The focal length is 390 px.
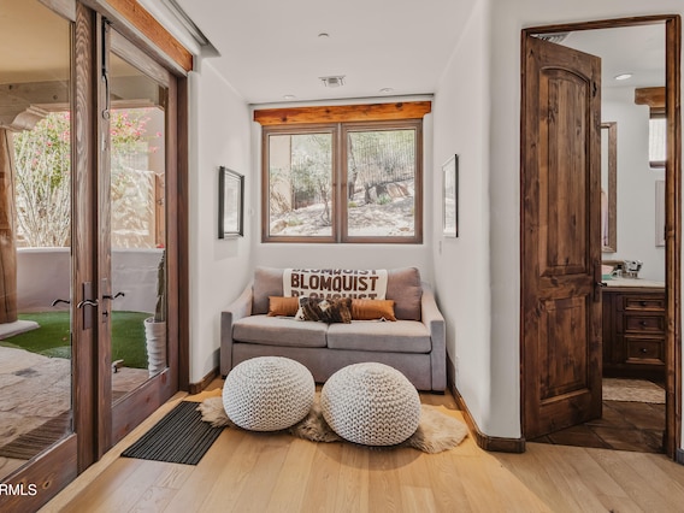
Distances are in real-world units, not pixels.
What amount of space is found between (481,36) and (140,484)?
10.1 ft

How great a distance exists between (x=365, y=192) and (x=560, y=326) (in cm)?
248

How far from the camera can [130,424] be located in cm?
244

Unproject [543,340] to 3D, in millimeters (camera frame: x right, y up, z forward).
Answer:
(1257, -522, 2434)

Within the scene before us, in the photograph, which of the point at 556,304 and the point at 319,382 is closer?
the point at 556,304

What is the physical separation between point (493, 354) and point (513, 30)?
1.86 m

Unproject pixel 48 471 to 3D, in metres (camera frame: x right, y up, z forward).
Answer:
(-1.39, -1.02, 1.82)

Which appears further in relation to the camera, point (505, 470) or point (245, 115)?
point (245, 115)

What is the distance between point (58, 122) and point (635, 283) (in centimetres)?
433

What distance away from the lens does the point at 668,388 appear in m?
2.24

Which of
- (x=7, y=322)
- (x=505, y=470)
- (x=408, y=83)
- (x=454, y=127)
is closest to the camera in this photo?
(x=7, y=322)

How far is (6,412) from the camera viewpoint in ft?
5.55

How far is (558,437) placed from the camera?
8.00 feet

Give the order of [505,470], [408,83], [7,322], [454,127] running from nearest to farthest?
[7,322] → [505,470] → [454,127] → [408,83]

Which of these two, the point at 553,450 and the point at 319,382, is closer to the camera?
the point at 553,450

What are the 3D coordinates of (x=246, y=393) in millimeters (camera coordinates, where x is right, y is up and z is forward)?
(-599, -856, 2420)

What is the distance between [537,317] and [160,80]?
3.00 m

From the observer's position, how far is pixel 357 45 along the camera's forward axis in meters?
2.94

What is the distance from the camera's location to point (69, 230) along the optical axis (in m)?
1.99

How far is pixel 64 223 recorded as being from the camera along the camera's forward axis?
197 cm

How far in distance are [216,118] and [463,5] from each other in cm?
212

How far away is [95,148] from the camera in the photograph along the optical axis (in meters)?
2.14

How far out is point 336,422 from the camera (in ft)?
7.75
